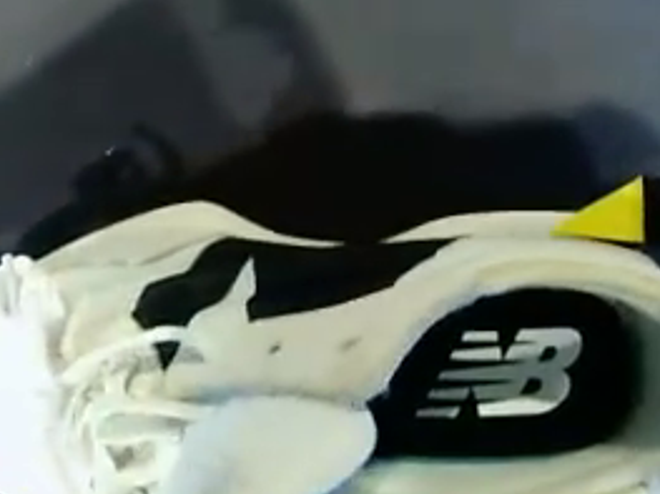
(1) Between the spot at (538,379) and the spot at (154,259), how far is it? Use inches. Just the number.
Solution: 5.3
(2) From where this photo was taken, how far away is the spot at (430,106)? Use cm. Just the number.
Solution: 20.1
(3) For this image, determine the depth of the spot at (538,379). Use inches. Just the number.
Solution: 6.6
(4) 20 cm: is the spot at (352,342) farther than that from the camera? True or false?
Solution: False.
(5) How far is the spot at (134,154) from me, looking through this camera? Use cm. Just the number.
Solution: 20.1
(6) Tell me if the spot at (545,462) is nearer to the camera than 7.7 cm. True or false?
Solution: False.
